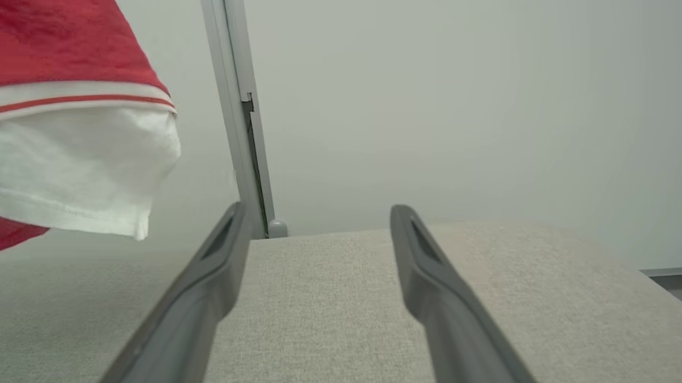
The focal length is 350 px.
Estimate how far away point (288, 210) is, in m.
0.71
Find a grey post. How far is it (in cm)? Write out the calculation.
Pixel: (231, 84)
Endpoints: (219, 92), (255, 86)
Size in the image = sqrt((255 - 219)^2 + (92 - 86)^2) = 36 px
Real size: about 6.6 cm
Depth = focal length * real size / size in the image = 350 * 6.6 / 36 = 64.2 cm
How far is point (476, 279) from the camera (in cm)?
31.7
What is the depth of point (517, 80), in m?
0.60
